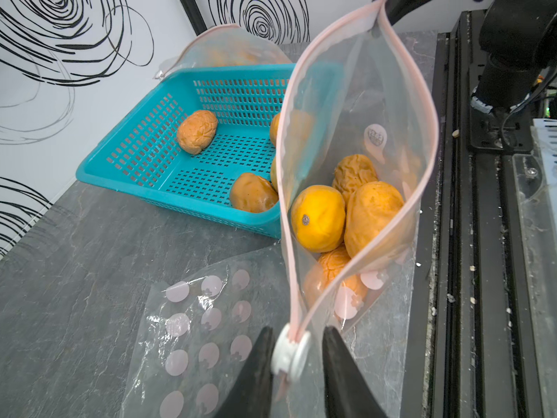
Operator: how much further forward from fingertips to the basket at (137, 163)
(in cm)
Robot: 33.3 centimetres
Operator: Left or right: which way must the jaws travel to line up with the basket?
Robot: left
